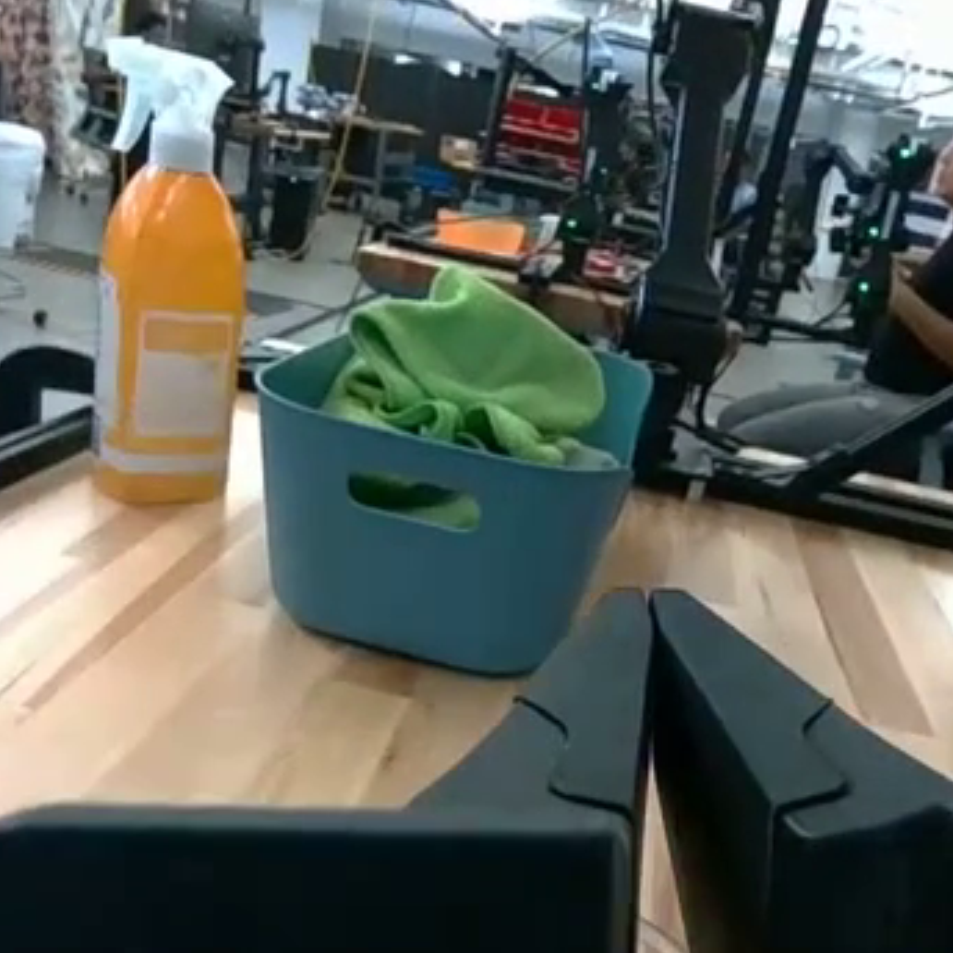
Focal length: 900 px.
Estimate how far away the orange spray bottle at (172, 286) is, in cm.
51.1
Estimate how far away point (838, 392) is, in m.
2.360
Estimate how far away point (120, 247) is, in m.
0.497
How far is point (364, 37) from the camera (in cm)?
504.4
